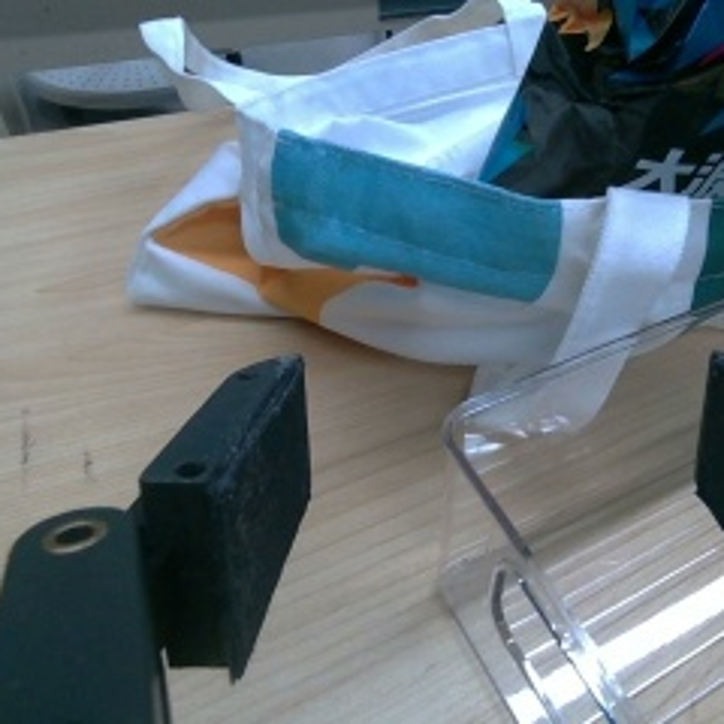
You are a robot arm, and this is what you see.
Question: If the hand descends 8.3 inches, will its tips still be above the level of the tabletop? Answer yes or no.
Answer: no

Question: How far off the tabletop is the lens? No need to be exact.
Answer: The camera is at 8 inches.

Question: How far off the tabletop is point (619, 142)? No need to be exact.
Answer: It's 4 inches up.

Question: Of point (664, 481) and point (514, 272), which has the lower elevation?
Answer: Point (664, 481) is lower.

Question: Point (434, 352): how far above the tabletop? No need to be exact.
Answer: Its height is 1 inch.

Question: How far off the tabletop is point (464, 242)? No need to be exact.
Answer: It's 4 inches up.

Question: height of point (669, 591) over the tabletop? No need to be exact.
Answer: Its height is 0 inches.

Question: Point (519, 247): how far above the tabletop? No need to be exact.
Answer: Its height is 4 inches.

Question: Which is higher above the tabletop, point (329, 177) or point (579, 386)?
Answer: It's point (329, 177).

